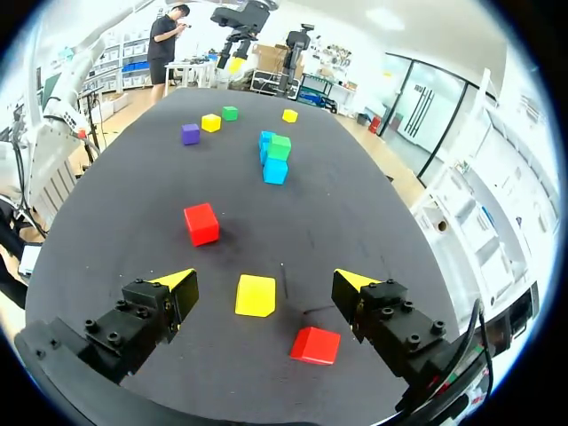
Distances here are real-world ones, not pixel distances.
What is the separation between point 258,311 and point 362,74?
5.143 m

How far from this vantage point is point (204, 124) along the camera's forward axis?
0.362 m

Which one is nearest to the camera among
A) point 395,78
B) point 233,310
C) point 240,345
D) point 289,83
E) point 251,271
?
point 240,345

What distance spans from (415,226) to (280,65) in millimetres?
4117

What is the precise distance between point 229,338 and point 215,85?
4.642 metres

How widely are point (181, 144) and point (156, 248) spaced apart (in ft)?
0.730

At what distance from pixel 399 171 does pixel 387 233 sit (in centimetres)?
310.6

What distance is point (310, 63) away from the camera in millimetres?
3313

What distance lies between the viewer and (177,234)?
19.1cm

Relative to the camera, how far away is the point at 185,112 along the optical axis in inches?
16.77

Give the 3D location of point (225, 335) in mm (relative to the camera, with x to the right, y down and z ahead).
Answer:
(-41, 113, 134)

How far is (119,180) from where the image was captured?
8.54 inches

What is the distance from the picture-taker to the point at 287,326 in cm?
15.2

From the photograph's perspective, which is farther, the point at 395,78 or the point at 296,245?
the point at 395,78

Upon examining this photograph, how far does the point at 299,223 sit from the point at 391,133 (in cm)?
447.9

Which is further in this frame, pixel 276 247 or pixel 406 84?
pixel 406 84

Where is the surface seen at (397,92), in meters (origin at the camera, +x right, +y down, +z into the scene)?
(2.837, -2.595, 2.954)

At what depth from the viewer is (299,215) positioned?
0.847ft

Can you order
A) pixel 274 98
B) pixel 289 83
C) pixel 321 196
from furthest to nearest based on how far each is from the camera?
pixel 289 83 → pixel 274 98 → pixel 321 196

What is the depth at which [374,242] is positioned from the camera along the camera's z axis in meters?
0.257

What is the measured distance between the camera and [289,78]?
7.275ft

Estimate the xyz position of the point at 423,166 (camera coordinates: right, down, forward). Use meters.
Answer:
(2.776, -0.743, 2.546)

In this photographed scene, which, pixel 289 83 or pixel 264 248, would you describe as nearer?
pixel 264 248
